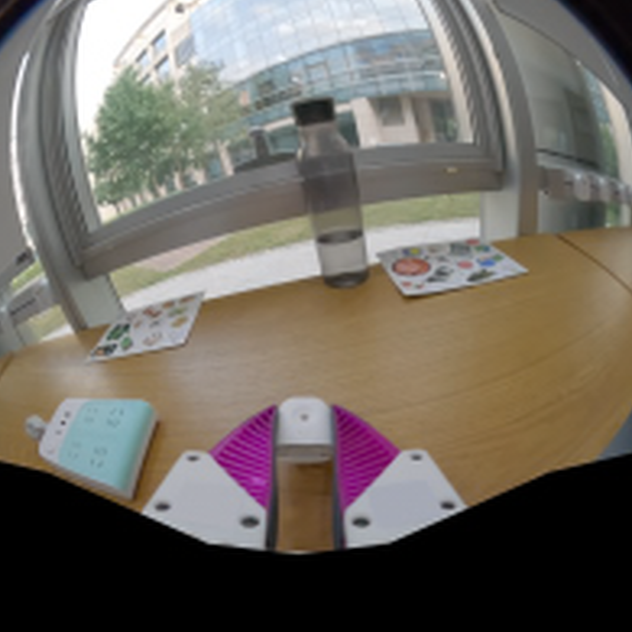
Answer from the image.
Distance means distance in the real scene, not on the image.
A straight line from point (189, 332) to point (358, 341) would be 28.4 cm long.
The straight-line distance between point (387, 367) and point (458, 471) is 14.8 cm.
From the viewpoint of this photo, point (299, 338) is 38.5 cm away.
Of point (387, 367) and point (189, 332), the one farther from the camera is point (189, 332).
Of point (358, 341) and point (393, 160), the more remote from the camera is point (393, 160).
